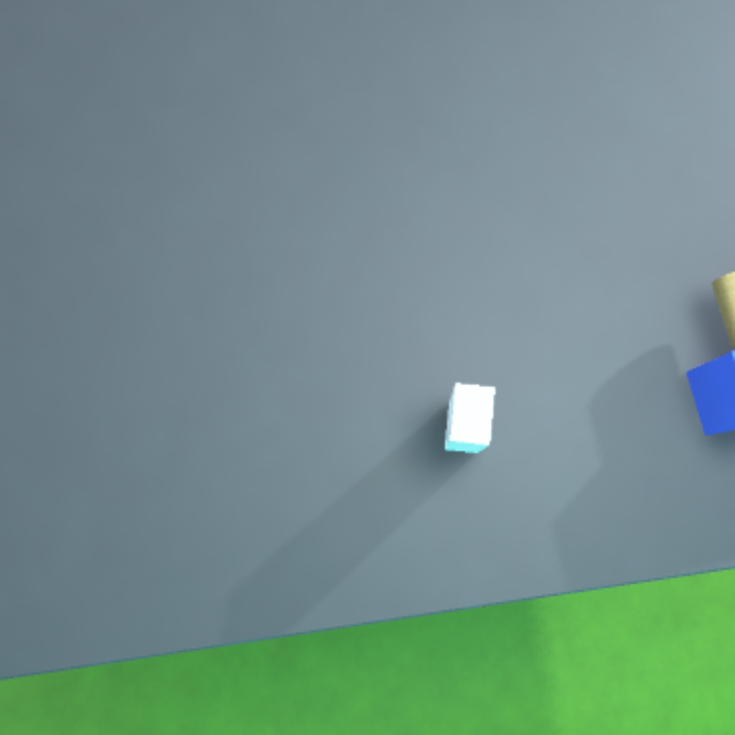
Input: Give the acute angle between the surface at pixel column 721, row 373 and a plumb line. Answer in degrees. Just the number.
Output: 0
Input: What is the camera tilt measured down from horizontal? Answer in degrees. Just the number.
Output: 80
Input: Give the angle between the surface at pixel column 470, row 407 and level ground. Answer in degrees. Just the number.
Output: 0
